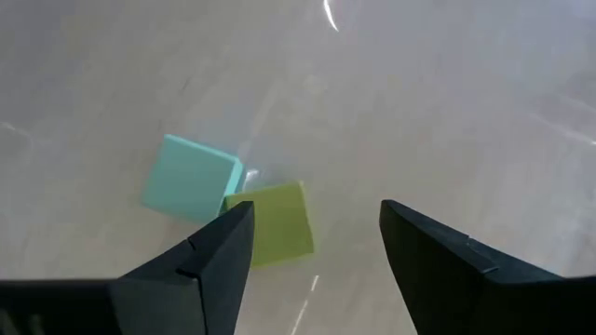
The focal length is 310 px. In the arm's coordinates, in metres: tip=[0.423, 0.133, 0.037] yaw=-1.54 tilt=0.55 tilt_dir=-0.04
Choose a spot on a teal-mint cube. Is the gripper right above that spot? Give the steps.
Teal-mint cube: pixel (191, 179)
Where the gripper would land: (314, 217)
Error right in the image ≈ -0.052 m
Error up in the image ≈ 0.015 m
Image right, in the arm's axes = (cos(yaw), sin(yaw)) = (cos(-1.54), sin(-1.54)) = (0.031, -1.000)
Image up, in the arm's axes = (-sin(yaw), cos(yaw)) = (1.000, 0.031)
Move = error right · image right + error up · image up = -0.052 · (0.031, -1.000) + 0.015 · (1.000, 0.031) = (0.013, 0.052) m
Target = tip + move = (0.423, 0.133) + (0.013, 0.052) = (0.436, 0.185) m
Length of the move = √(0.013² + 0.052²) = 0.054 m
Lined up (within 0.02 m)? 0.054 ≥ 0.02, so no
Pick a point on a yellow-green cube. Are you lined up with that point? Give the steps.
Yellow-green cube: pixel (276, 223)
Where the gripper would land: (314, 217)
Error right in the image ≈ -0.018 m
Error up in the image ≈ -0.002 m
Image right, in the arm's axes = (cos(yaw), sin(yaw)) = (cos(-1.54), sin(-1.54)) = (0.031, -1.000)
Image up, in the arm's axes = (-sin(yaw), cos(yaw)) = (1.000, 0.031)
Move = error right · image right + error up · image up = -0.018 · (0.031, -1.000) + (-0.002) · (1.000, 0.031) = (-0.003, 0.018) m
Target = tip + move = (0.423, 0.133) + (-0.003, 0.018) = (0.420, 0.151) m
Length of the move = √((-0.003)² + 0.018²) = 0.018 m
Lined up (within 0.02 m)? 0.018 < 0.02, so yes
